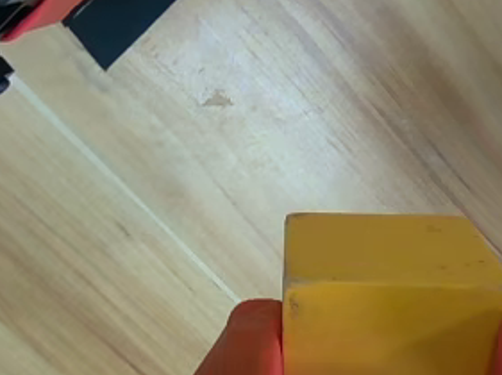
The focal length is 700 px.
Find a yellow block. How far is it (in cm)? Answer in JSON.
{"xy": [397, 299], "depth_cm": 12.5}
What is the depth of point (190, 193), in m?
0.28
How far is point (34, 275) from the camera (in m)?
0.30
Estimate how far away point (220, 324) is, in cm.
30.2
